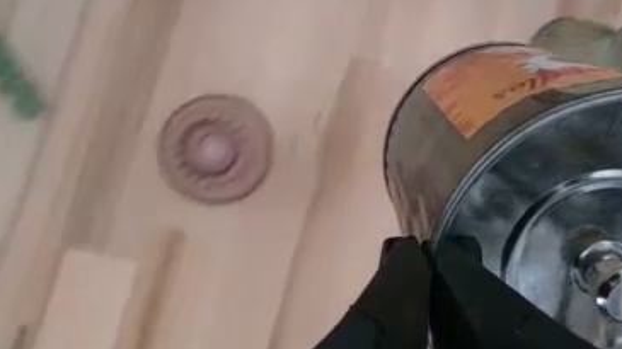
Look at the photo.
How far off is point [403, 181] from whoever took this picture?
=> Approx. 13.4 centimetres
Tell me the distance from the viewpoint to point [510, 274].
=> Approx. 11.0 centimetres
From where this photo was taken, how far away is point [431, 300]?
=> Approx. 8.7 centimetres
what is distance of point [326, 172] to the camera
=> Approx. 37.0 centimetres
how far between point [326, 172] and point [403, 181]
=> Approx. 23.6 centimetres
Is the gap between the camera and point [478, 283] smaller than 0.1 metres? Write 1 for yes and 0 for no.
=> 1
